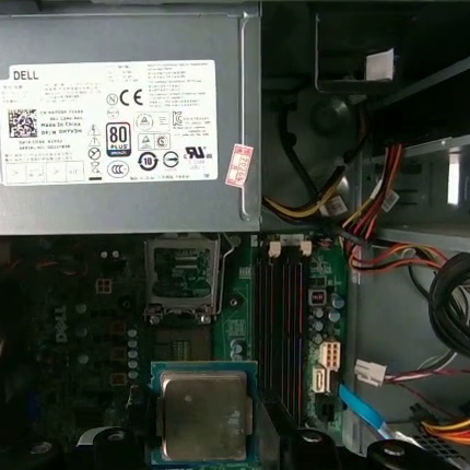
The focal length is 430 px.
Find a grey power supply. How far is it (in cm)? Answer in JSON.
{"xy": [78, 126], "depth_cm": 15.4}
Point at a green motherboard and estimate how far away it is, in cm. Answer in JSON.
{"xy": [89, 310], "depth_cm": 30.0}
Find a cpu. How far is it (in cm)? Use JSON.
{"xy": [203, 414], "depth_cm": 15.1}
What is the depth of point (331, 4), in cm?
15.0
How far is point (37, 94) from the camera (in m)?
0.15
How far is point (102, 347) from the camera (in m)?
0.30
